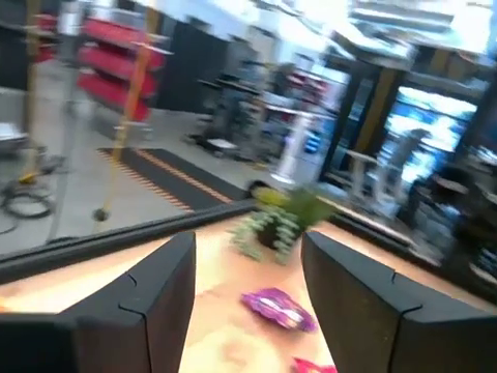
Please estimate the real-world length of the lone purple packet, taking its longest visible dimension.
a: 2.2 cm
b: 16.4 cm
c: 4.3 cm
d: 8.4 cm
d
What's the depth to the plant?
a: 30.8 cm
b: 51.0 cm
b
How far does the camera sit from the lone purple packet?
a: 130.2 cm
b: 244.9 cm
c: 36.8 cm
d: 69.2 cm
c
